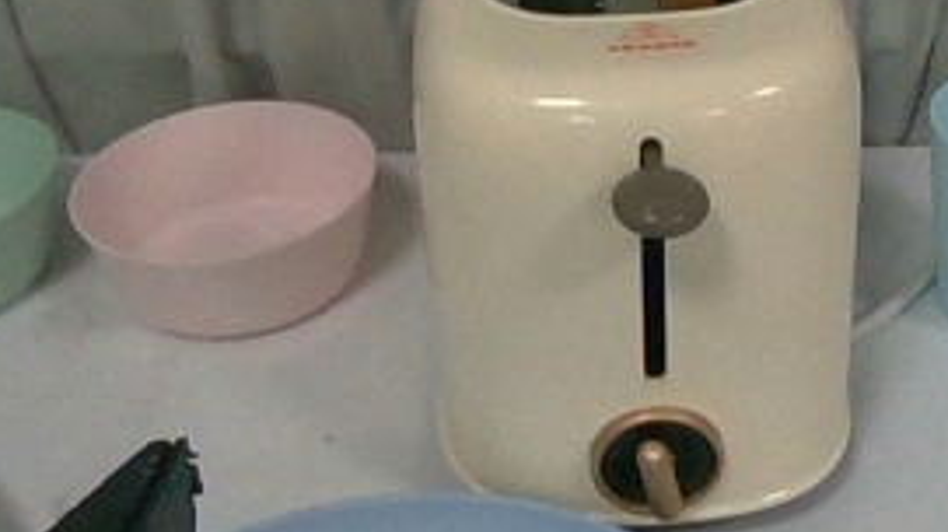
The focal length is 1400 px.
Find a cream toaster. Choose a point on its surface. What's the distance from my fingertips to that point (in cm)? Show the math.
Where the fingertips would meet: at (706, 449), depth ≈ 10.0 cm
Cream toaster: at (638, 169), depth ≈ 35.4 cm
Ahead = object depth - fingertip depth = 35.4 - 10.0 = 25.4 cm
Right of the fingertips ≈ 0.3 cm
Down from the fingertips ≈ -1.4 cm
Distance = sqrt(ahead^2 + right^2 + down^2) = sqrt(25.4^2 + 0.3^2 + (-1.4)^2) = 25.4 cm
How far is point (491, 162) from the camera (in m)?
0.368
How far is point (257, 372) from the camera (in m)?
0.511
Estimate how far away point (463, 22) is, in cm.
39.1
